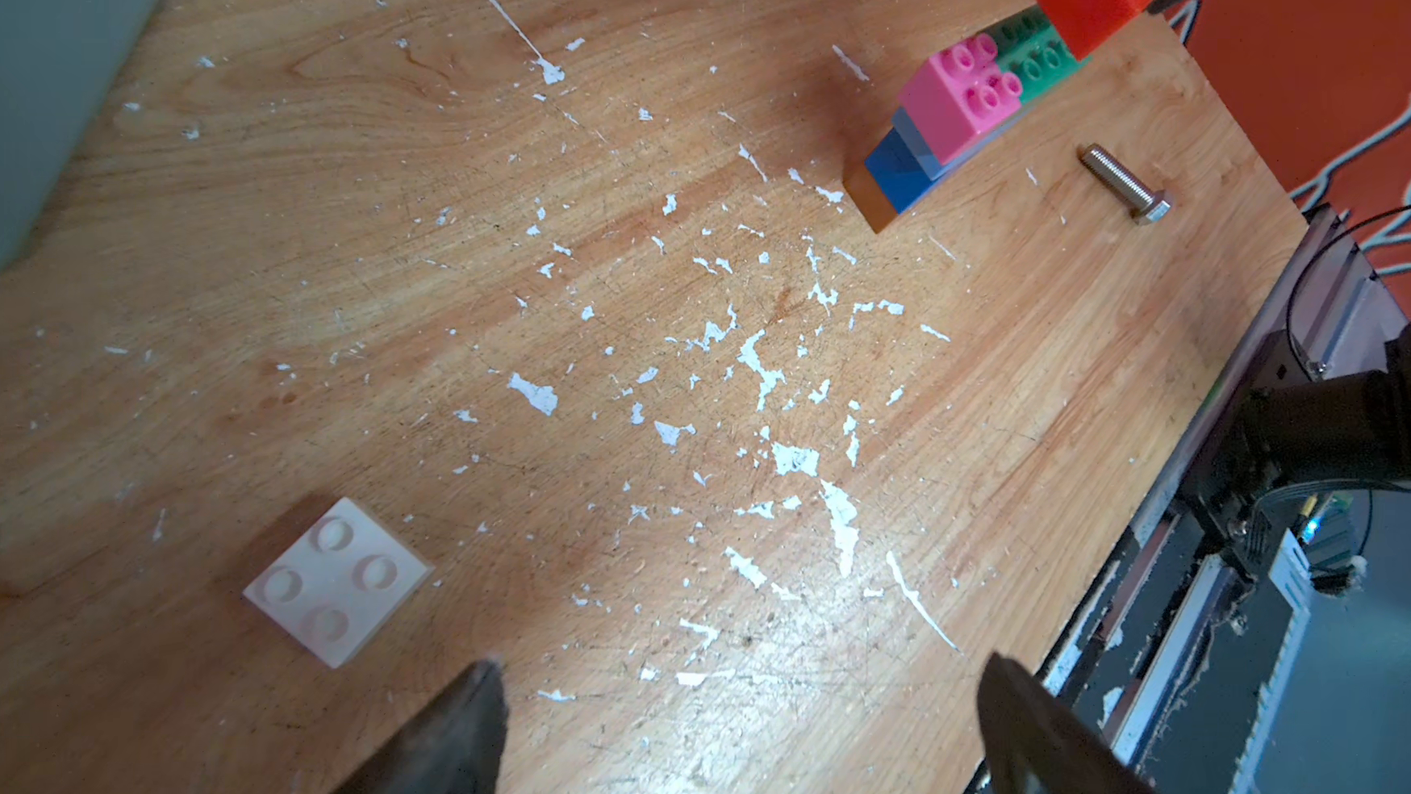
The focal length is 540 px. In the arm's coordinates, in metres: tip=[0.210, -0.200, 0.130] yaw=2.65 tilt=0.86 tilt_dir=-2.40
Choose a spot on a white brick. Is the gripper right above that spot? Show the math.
White brick: at (335, 579)
Spot straight below the gripper: (621, 627)
Offset right in the picture ~ -0.087 m
Offset up in the picture ~ 0.016 m
Picture right, in the arm's axes = (cos(yaw), sin(yaw)) = (cos(2.65), sin(2.65)) = (-0.882, 0.472)
Picture up, in the arm's axes = (-sin(yaw), cos(yaw)) = (-0.472, -0.882)
Move = offset right * picture right + offset up * picture up = -0.087 * (-0.882, 0.472) + 0.016 * (-0.472, -0.882) = (0.069, -0.055) m
New position = tip + move = (0.210, -0.200) + (0.069, -0.055) = (0.279, -0.255) m
Length of the move = sqrt(0.069**2 + (-0.055)**2) = 0.088 m
Lined up (within 0.02 m)? 0.088 >= 0.02, so no
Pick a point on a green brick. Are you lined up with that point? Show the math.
Green brick: at (1033, 61)
Spot straight below the gripper: (621, 627)
Offset right in the picture ~ 0.128 m
Offset up in the picture ~ 0.192 m
Picture right, in the arm's axes = (cos(yaw), sin(yaw)) = (cos(2.65), sin(2.65)) = (-0.882, 0.472)
Picture up, in the arm's axes = (-sin(yaw), cos(yaw)) = (-0.472, -0.882)
Move = offset right * picture right + offset up * picture up = 0.128 * (-0.882, 0.472) + 0.192 * (-0.472, -0.882) = (-0.204, -0.109) m
New position = tip + move = (0.210, -0.200) + (-0.204, -0.109) = (0.006, -0.309) m
Length of the move = sqrt((-0.204)**2 + (-0.109)**2) = 0.231 m
Lined up (within 0.02 m)? 0.231 >= 0.02, so no
